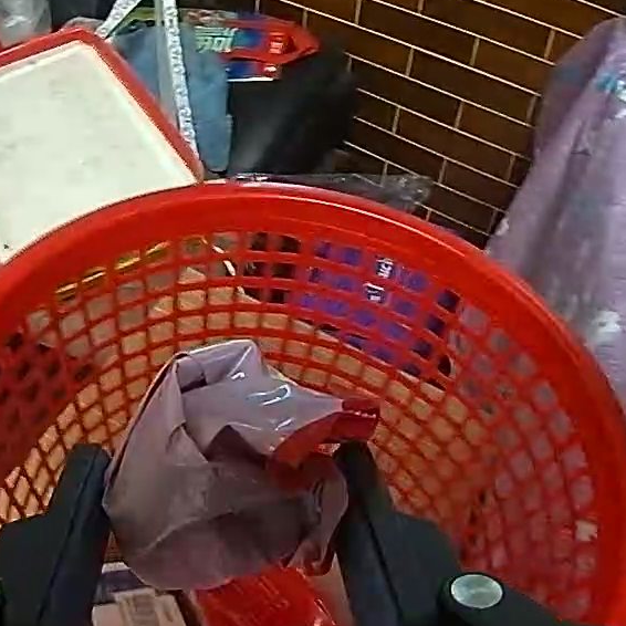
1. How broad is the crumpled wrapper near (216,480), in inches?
1.4in.
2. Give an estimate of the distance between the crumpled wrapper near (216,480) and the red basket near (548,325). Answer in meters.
0.160m.
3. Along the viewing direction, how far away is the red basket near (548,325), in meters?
0.207m.
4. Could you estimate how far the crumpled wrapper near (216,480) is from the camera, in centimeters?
9.1cm.
